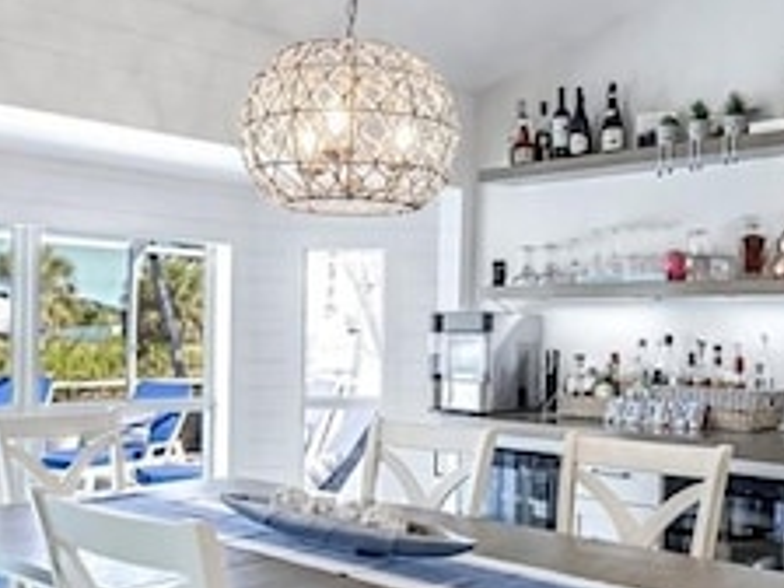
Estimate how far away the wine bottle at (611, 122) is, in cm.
431.2
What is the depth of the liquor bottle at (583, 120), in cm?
441.0
